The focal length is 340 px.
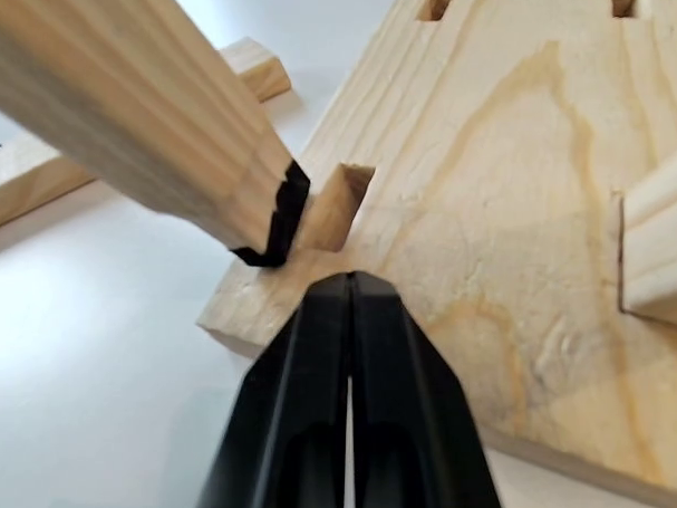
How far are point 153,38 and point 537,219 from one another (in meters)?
0.101

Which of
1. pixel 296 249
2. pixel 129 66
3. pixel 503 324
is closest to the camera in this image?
pixel 129 66

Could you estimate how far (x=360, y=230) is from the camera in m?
0.111

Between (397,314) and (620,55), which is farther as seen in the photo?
(620,55)

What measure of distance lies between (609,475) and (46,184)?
0.802 feet

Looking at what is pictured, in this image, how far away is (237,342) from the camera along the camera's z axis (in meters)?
0.105

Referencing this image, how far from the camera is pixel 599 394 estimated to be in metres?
0.073

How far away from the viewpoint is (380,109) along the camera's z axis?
139 mm

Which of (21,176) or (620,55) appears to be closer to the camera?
(620,55)

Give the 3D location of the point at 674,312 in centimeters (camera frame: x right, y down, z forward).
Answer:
(7.4, 1.3, 7.3)

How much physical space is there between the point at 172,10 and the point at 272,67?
0.131m

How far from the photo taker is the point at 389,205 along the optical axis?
11.3 cm

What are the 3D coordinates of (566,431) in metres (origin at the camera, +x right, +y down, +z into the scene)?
(0.049, 0.038, 0.071)

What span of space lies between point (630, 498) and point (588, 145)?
0.097 m

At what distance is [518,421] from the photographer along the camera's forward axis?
0.243 ft

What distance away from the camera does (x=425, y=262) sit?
0.325ft

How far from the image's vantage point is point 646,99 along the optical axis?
0.112 m

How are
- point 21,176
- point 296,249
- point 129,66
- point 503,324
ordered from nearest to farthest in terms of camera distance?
point 129,66
point 503,324
point 296,249
point 21,176

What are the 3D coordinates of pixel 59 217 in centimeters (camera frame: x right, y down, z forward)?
(-14.4, -1.9, 17.7)

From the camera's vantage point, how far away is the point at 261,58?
0.622 feet

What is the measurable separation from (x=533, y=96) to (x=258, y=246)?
11.0cm

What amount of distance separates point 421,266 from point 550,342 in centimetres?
3.7

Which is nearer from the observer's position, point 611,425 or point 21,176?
point 611,425
